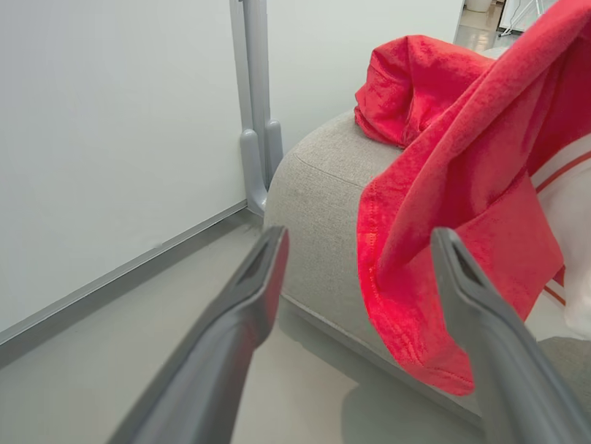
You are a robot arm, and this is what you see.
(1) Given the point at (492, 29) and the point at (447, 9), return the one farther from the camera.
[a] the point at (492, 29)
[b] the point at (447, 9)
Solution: a
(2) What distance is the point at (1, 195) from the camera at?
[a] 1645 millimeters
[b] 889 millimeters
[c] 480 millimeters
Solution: c
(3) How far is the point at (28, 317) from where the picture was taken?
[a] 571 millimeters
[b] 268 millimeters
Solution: a
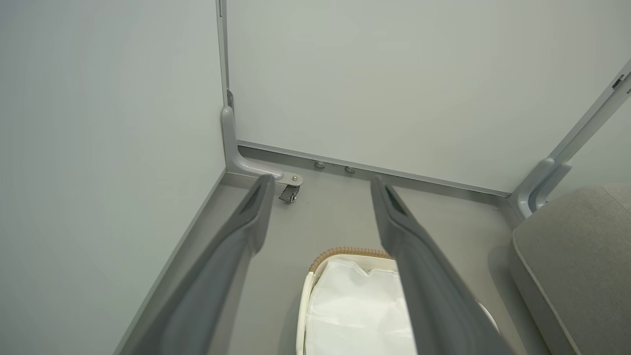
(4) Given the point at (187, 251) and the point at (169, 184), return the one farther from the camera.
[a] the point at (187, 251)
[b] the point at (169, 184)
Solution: a
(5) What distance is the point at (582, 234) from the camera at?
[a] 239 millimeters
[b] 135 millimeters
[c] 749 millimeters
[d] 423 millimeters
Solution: d
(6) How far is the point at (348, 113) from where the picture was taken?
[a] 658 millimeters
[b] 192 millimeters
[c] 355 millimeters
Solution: a
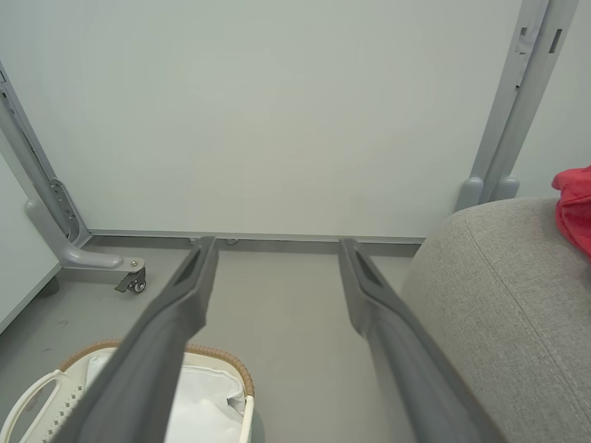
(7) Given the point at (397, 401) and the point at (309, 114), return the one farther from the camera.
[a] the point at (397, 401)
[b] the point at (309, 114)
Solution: b
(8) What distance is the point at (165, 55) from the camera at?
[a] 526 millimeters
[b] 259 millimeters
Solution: a
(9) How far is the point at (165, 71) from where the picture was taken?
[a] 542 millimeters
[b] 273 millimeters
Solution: a
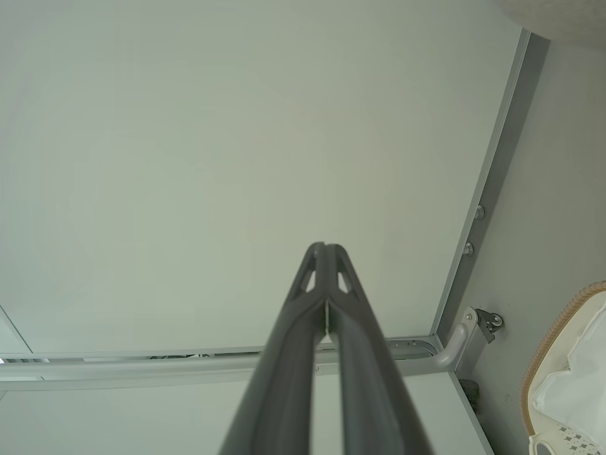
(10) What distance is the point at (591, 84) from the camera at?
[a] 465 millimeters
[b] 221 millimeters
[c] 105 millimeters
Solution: a
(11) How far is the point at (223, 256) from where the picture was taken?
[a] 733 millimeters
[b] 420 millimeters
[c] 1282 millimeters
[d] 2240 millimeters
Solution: a
